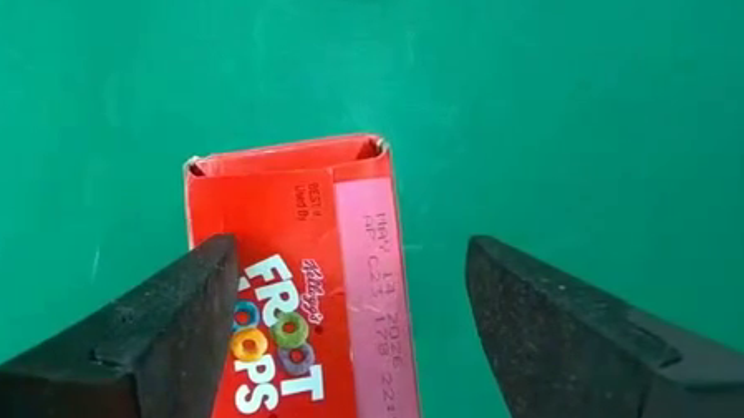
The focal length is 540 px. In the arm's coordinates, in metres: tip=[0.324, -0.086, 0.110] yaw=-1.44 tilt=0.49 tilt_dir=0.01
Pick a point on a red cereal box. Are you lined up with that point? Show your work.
Red cereal box: at (317, 397)
Going straight down, the gripper lands at: (354, 258)
Error right in the image ≈ -0.007 m
Error up in the image ≈ -0.026 m
Image right, in the arm's axes = (cos(yaw), sin(yaw)) = (cos(-1.44), sin(-1.44)) = (0.130, -0.991)
Image up, in the arm's axes = (-sin(yaw), cos(yaw)) = (0.991, 0.130)
Move = error right × image right + error up × image up = -0.007 × (0.130, -0.991) + (-0.026) × (0.991, 0.130) = (-0.027, 0.004) m
Target = tip + move = (0.324, -0.086) + (-0.027, 0.004) = (0.297, -0.082) m
Distance to move = √((-0.027)² + 0.004²) = 0.027 m
Lined up (within 0.02 m)? 0.027 ≥ 0.02, so no
